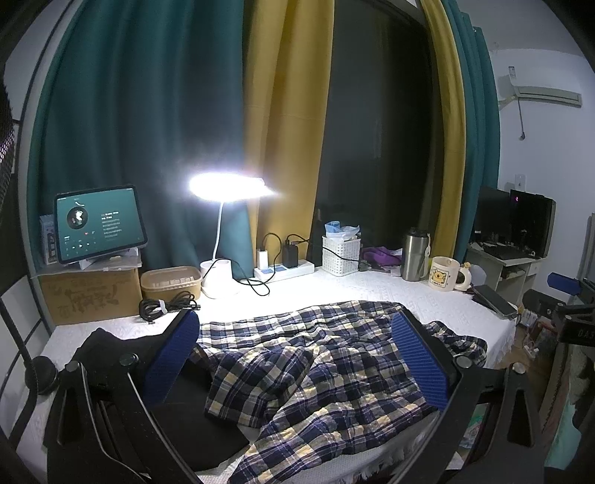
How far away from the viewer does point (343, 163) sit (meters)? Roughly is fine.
0.73m.
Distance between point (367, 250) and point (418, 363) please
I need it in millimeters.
713mm.
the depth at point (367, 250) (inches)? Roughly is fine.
30in.
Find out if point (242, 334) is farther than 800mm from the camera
Nope.
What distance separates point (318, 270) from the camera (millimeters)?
713mm.
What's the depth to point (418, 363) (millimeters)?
78mm.
